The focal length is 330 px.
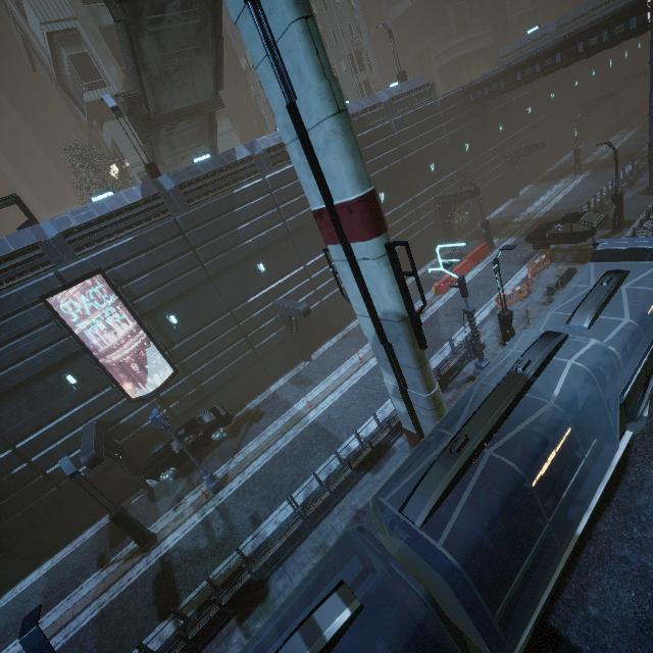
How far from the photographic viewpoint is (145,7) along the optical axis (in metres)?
14.8

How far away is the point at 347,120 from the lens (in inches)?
291

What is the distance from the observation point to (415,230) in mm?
28125

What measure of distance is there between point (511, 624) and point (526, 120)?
4470 centimetres

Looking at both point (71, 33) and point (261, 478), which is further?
point (71, 33)

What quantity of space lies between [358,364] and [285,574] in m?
11.5

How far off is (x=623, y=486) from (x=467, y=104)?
3182 cm

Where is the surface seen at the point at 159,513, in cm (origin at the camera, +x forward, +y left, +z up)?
(1630, 833, -935)

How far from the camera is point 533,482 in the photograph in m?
6.39

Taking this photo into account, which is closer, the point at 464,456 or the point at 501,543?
the point at 464,456

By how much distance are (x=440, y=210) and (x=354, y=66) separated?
2356cm

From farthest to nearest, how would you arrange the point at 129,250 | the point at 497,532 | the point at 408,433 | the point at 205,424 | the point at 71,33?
the point at 71,33, the point at 205,424, the point at 129,250, the point at 408,433, the point at 497,532

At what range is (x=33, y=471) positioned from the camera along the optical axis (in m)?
15.7

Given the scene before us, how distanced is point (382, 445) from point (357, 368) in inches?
265

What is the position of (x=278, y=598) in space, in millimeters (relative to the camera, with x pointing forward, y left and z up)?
(10758, 1597, -8959)

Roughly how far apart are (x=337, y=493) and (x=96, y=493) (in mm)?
13882

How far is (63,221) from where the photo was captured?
15656mm

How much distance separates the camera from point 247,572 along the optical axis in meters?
11.3

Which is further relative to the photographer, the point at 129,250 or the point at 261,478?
the point at 129,250

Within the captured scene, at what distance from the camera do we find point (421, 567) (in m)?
8.54

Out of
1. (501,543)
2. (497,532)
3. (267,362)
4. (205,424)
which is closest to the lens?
(497,532)

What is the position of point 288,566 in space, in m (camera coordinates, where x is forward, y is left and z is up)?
(11.51, 1.35, -8.47)

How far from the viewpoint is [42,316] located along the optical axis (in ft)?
49.5
